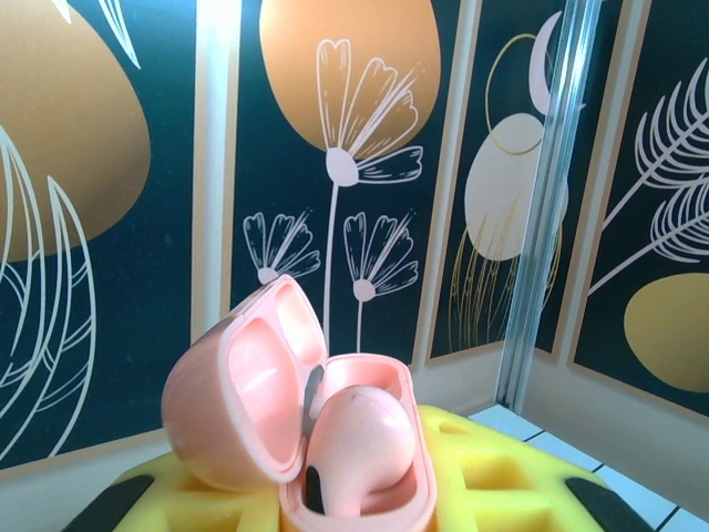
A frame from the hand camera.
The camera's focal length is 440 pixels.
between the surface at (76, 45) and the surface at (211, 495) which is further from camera surface at (76, 45)
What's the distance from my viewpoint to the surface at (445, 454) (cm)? 6.7
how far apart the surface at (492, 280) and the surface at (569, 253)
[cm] 14.7
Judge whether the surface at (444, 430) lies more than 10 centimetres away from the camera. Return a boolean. false
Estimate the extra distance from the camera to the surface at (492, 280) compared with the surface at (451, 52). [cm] 18.6
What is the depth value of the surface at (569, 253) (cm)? 78.1
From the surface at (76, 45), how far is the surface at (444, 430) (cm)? 42.8
